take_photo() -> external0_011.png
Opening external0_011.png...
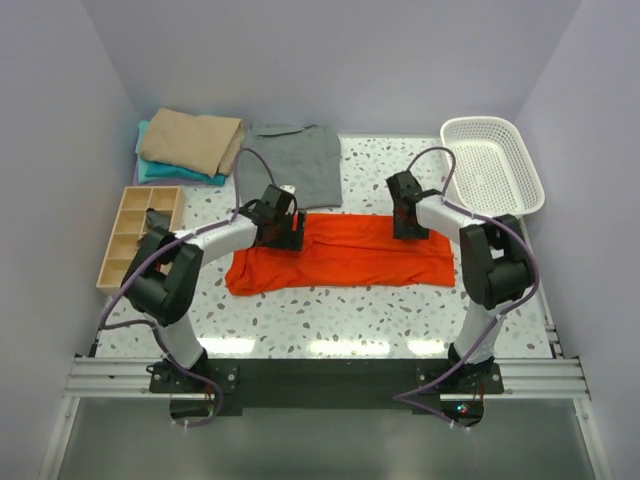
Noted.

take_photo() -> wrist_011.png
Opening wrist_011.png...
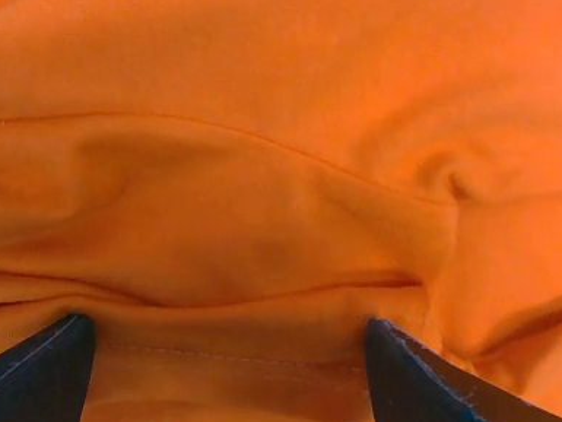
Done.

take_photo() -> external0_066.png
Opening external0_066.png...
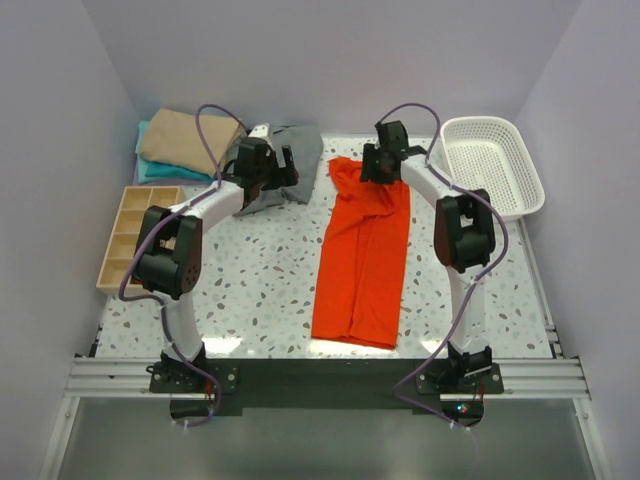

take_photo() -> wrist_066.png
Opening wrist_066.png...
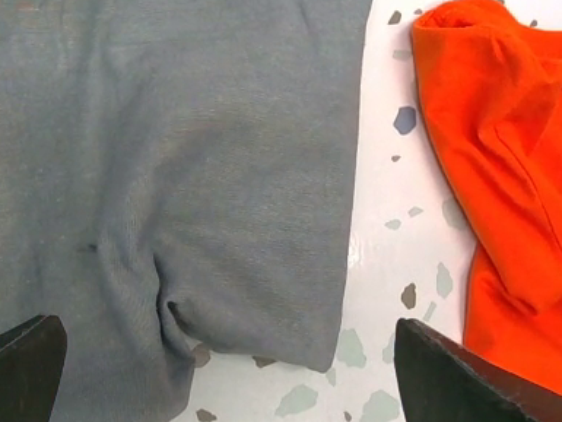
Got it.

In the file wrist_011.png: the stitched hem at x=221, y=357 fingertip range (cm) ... 1.0
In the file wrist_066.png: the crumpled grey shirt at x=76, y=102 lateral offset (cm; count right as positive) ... -6.0
